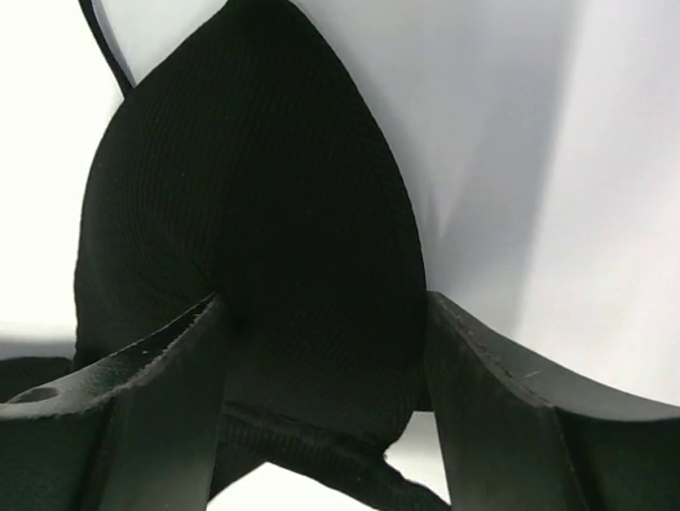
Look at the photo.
What's the length of the vector from the spot at (340, 387) to the cup at (260, 189)? Answer in cm. Digits only. Answer: 6.4
i need the depth for the cup at (260, 189)
Answer in cm. Digits only. Answer: 13.4
please estimate depth for the spot at (429, 115)
Answer in cm. Digits only. Answer: 13.0
Camera distance of the spot at (177, 9)? Answer in cm. Digits only. Answer: 13.3
How far off is the spot at (340, 387) from whoever took this picture? Answer in cm. Digits only. Answer: 15.3
If I'm looking through this camera, how far away is the spot at (634, 86)? Answer in cm. Digits only. Answer: 11.6
